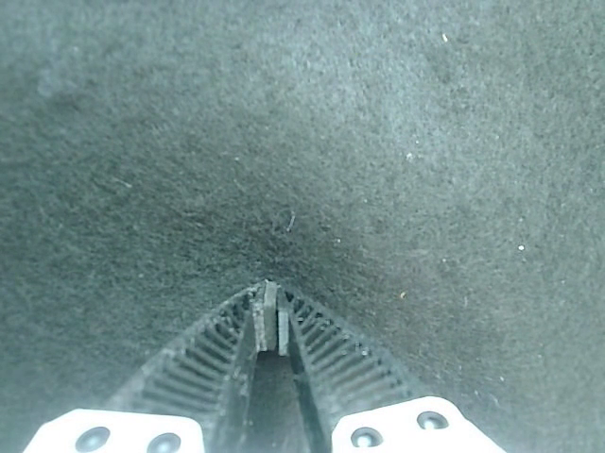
The range from the camera to the spot at (389, 432) is 8.1 cm.
The range from the camera to the spot at (137, 362) is 13.1 cm.
The range from the camera to the spot at (18, 336) is 12.8 cm.
The range from the camera to the spot at (147, 262) is 13.1 cm.
The range from the camera to the spot at (349, 41) is 13.4 cm.
The range from the camera to the spot at (25, 124) is 12.7 cm.
As the crow flies, the spot at (147, 262) to the spot at (349, 41) is 9.2 cm.
